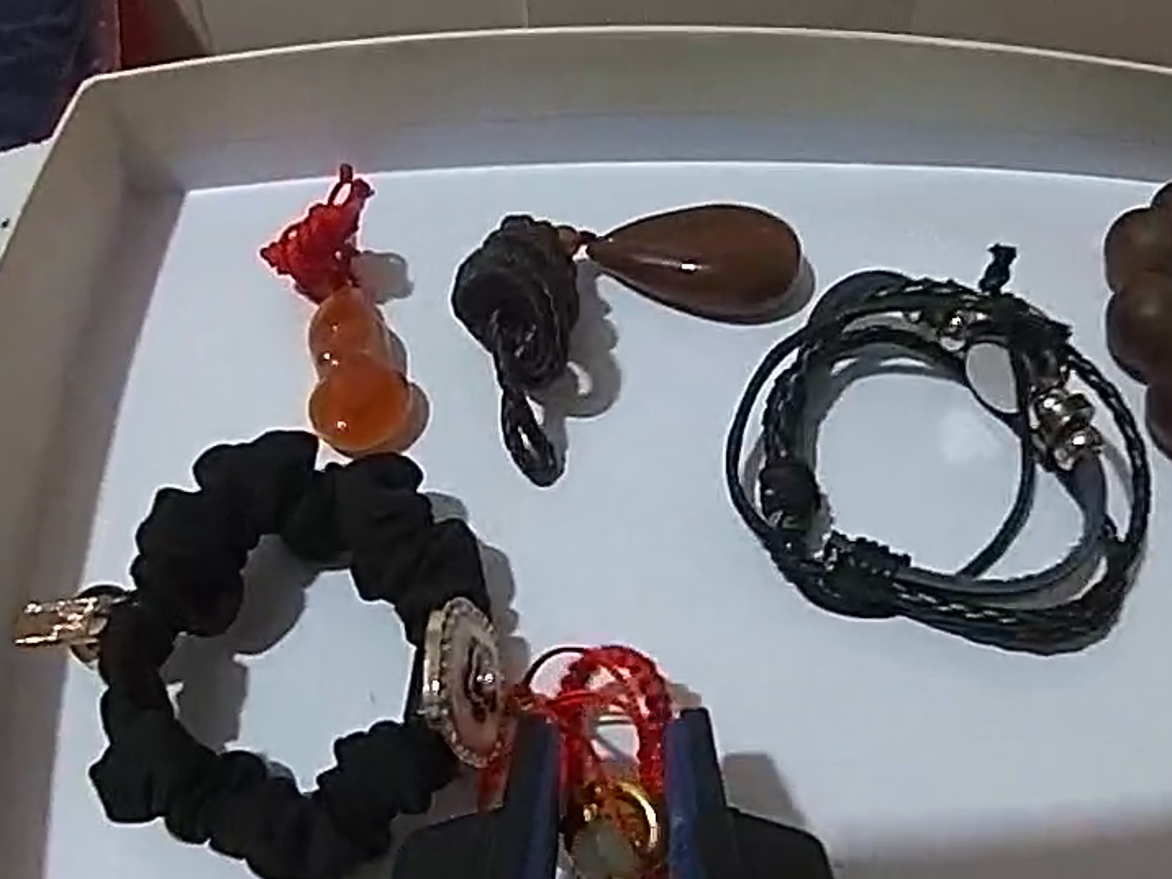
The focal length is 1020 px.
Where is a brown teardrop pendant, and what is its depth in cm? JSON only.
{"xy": [713, 261], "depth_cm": 17.9}
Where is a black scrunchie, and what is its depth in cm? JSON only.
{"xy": [259, 491], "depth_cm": 14.4}
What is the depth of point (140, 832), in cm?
13.5
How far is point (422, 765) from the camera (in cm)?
12.6
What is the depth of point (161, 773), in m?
0.122
